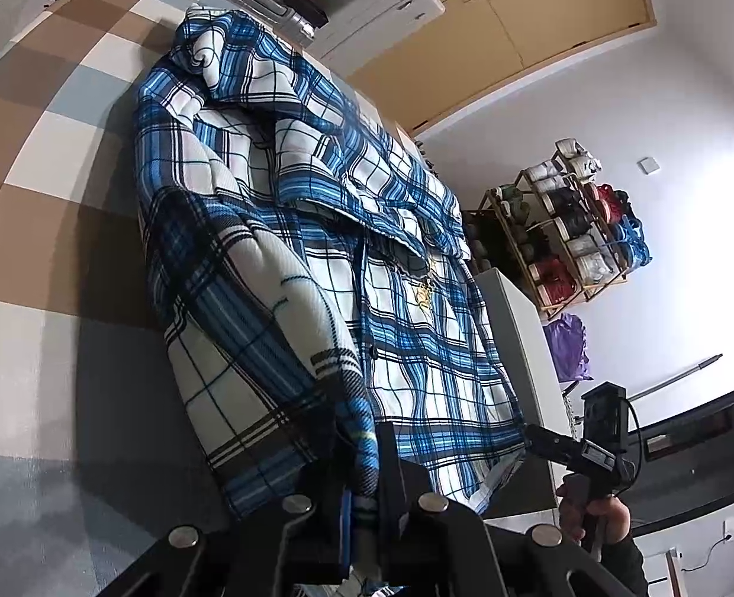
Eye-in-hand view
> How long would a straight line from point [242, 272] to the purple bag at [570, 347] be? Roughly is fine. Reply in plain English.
Approximately 1.42 meters.
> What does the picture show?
A blue, white and black plaid shirt is spread on a checkered surface and held by grippers, with a shoe rack against the wall behind.
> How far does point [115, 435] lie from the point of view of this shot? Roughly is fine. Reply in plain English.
Roughly 0.12 meters from the viewpoint.
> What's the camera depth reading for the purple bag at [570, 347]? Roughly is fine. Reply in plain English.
Around 1.25 meters.
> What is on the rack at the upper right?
Several pairs of shoes
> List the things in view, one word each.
Shirt, shoes, rack, bag, gripper, hand, tablecloth, wall
